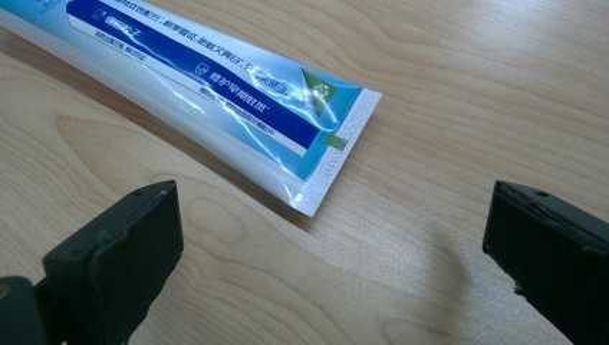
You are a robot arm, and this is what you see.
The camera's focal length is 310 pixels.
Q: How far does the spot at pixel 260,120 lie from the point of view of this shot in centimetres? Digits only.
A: 11.5
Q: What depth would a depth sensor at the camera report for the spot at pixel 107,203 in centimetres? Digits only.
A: 12.0
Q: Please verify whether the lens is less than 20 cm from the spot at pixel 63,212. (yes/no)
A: yes
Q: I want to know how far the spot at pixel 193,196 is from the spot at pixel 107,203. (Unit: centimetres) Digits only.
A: 3.4
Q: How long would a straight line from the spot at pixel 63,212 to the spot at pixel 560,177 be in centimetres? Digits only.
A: 19.4
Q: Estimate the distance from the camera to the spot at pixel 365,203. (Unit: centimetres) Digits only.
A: 11.9
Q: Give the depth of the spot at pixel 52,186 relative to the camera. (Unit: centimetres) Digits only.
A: 12.4
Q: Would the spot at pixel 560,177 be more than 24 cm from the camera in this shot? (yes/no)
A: no
